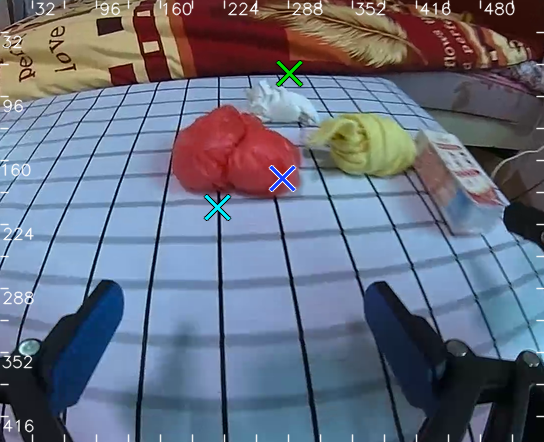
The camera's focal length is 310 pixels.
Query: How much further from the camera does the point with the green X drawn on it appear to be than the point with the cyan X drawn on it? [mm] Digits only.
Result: 222
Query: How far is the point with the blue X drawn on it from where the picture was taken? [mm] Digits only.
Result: 228
